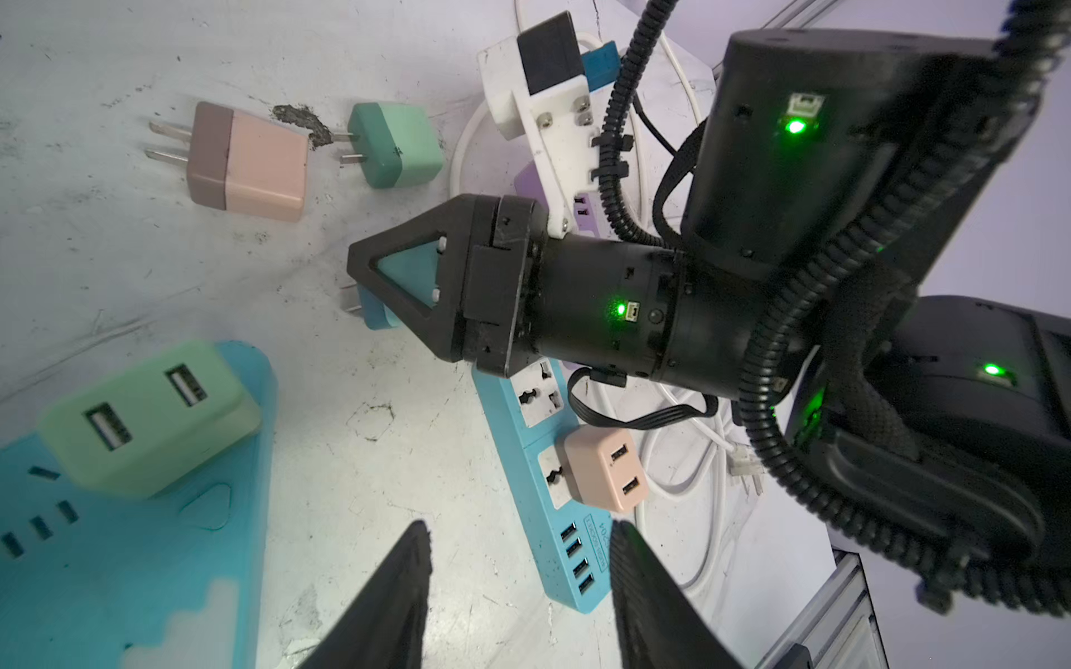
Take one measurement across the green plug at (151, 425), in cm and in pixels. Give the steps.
Actual span ~ 3.7 cm
Opposite edges: (125, 372), (178, 479)
Span in pixels = sqrt((178 - 125)**2 + (479 - 372)**2) = 119 px
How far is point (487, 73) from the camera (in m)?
0.165
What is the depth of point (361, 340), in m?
0.218
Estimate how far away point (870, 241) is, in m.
0.093
